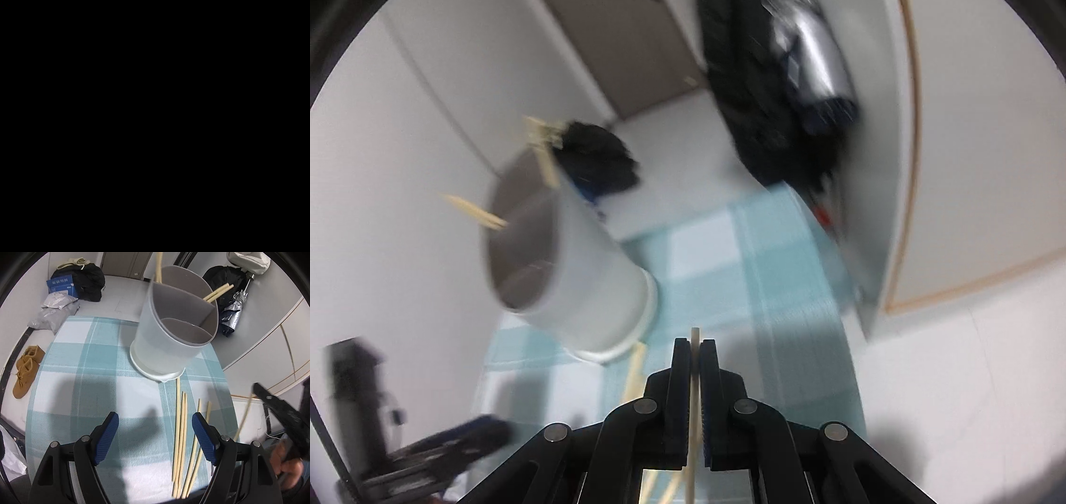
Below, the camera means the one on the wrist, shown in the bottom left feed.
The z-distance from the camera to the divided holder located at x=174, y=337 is 12.6 cm.
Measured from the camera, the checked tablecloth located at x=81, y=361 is 18.0 cm away.
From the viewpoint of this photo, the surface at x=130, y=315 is 95.0 cm away.
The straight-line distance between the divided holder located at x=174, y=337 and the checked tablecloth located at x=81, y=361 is 16.1 cm.
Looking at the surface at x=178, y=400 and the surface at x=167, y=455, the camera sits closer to the surface at x=167, y=455.
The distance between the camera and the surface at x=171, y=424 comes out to 18.8 cm.
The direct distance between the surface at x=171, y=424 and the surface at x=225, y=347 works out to 42.1 cm.
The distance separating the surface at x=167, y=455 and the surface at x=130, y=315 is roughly 110.8 cm.
